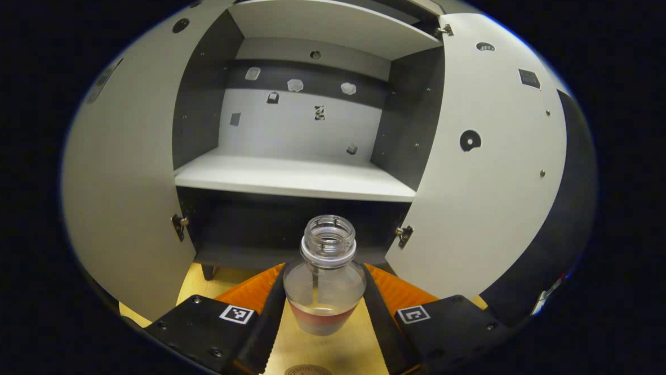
**Question:** How do pixel x=334, y=133 and the cabinet seen at x=296, y=176 compare, which is closer to the camera?
**Answer:** The cabinet seen at x=296, y=176

**Question:** How do the bottle seen at x=325, y=282 and pixel x=445, y=126 compare, which is closer to the camera?
**Answer:** The bottle seen at x=325, y=282

**Question:** How do pixel x=211, y=267 and pixel x=324, y=231 compare, which is closer to the camera?
**Answer:** Pixel x=324, y=231

**Question:** How do pixel x=411, y=64 and pixel x=277, y=304 compare, which is closer to the camera?
**Answer:** Pixel x=277, y=304

**Question:** Looking at this photo, what's the depth of pixel x=197, y=118? Measure in cm.
**Answer:** 27.2cm

**Question:** how far the bottle seen at x=325, y=282 from the cabinet seen at x=296, y=176
Measure in cm.
**Answer:** 23.9cm

**Question:** how far is it pixel x=211, y=267 to pixel x=445, y=126
Measure in cm.
**Answer:** 59.2cm

